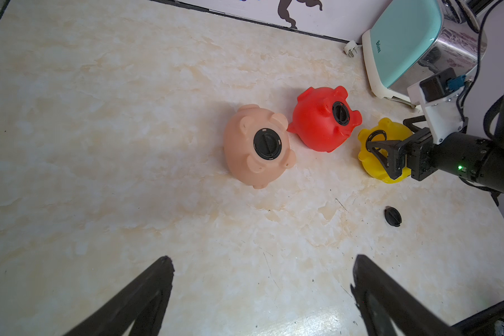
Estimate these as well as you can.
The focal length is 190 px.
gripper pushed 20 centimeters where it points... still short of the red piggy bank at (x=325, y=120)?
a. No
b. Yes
b
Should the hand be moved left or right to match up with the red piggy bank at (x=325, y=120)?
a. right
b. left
a
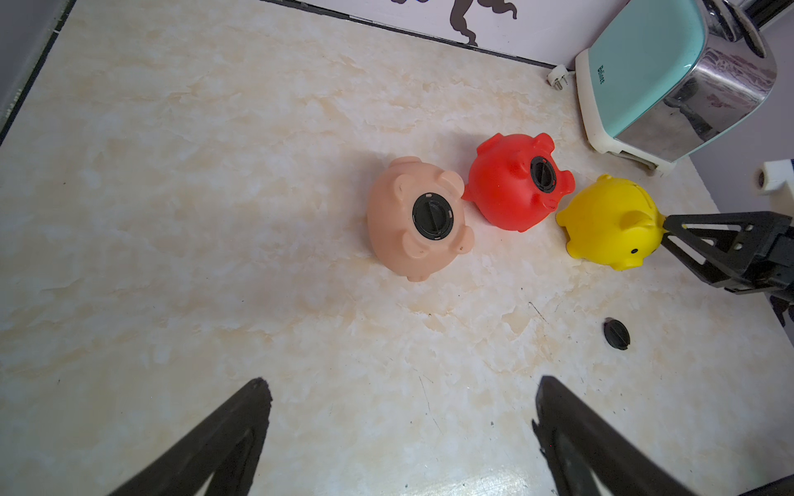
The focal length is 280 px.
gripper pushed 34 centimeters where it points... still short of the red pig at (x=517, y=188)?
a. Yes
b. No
b
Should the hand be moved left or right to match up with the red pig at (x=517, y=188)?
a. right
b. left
a
